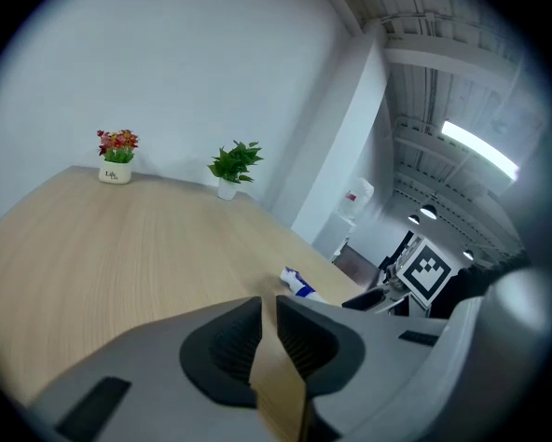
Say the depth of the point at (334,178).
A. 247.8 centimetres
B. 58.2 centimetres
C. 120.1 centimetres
C. 120.1 centimetres

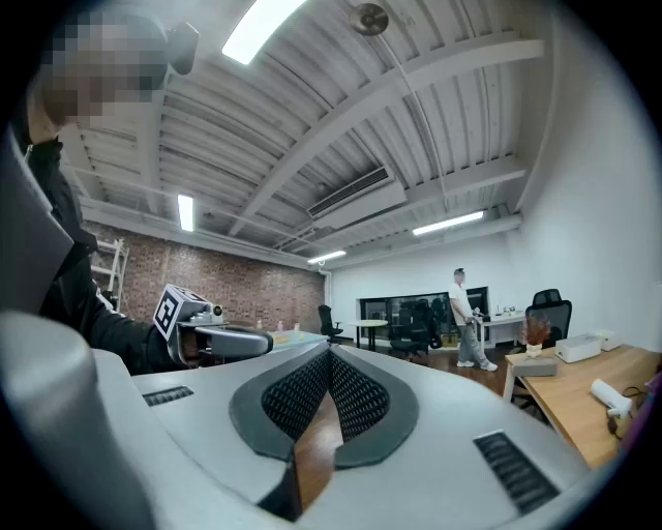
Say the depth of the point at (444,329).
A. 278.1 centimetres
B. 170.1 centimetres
A. 278.1 centimetres

